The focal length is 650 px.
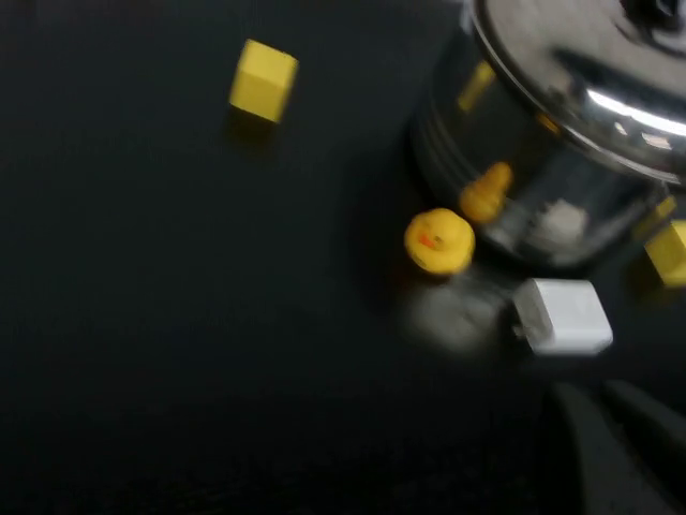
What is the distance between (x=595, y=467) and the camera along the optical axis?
8.3 centimetres
